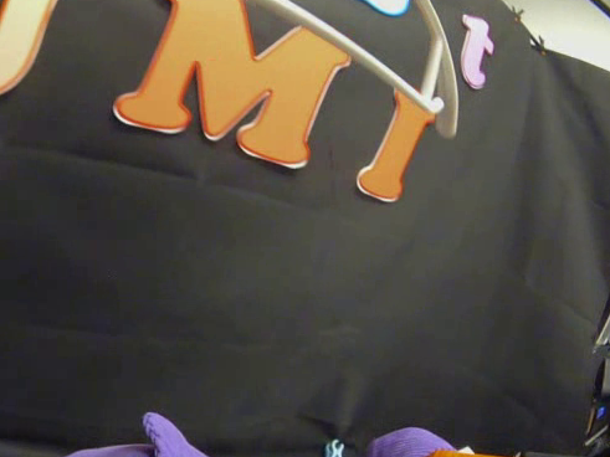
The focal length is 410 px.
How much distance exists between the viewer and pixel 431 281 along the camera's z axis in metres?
0.876

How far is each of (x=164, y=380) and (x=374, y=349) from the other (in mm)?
495

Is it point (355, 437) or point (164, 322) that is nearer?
point (164, 322)

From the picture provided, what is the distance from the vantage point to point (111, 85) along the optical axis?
1.523ft

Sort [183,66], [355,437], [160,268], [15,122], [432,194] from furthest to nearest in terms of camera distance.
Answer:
[355,437] > [432,194] > [160,268] > [183,66] > [15,122]

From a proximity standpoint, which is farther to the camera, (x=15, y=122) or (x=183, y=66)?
(x=183, y=66)

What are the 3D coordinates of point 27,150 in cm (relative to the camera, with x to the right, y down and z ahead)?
(-36.4, -14.1, 44.3)

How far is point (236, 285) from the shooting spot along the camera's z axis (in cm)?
70.5

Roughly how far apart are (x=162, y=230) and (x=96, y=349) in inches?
12.25

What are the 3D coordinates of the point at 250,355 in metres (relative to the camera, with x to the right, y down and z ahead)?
(-0.107, 0.304, 0.795)

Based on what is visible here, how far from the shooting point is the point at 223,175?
60.9cm

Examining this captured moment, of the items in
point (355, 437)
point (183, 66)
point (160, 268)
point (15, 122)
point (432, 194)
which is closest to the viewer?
point (15, 122)

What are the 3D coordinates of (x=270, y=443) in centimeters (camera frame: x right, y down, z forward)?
(-5.6, 68.9, 98.7)

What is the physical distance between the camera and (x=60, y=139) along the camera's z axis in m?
0.456

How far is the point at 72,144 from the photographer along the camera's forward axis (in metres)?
0.468

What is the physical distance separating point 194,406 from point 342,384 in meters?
0.374

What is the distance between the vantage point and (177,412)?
0.787 meters

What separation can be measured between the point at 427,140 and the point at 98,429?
102.5cm

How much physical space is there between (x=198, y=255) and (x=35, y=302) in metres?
0.301

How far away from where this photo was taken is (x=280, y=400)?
2.935ft

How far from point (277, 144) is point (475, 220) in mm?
506

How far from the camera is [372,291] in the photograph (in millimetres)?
839

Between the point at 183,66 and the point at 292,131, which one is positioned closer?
the point at 183,66
